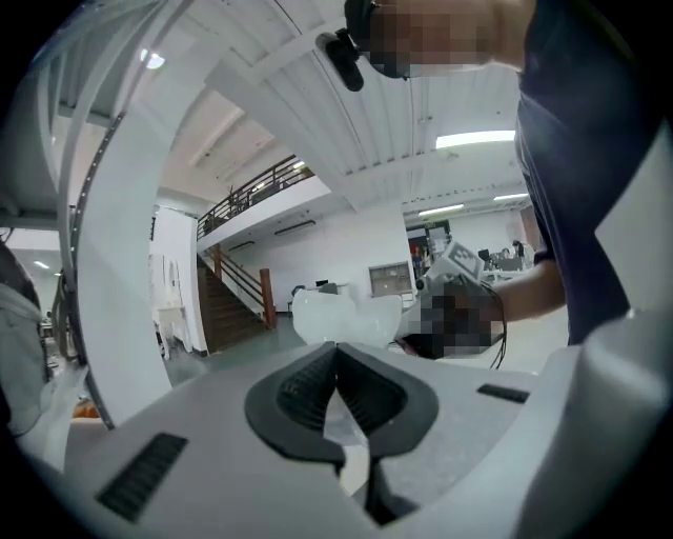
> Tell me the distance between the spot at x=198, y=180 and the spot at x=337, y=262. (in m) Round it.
4.4
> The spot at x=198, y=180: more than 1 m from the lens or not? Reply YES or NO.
YES
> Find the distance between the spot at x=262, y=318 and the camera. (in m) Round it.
3.2
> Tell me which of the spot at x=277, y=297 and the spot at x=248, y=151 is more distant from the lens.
spot at x=277, y=297
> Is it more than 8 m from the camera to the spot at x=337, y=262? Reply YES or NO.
NO
